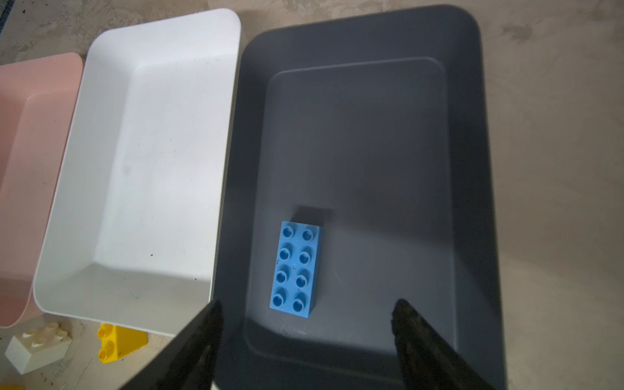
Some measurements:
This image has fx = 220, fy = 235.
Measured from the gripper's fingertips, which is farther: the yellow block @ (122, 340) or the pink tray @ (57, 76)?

The pink tray

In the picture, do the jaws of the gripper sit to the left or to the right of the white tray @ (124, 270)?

Right

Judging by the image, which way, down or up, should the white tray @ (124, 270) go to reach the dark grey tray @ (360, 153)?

Up

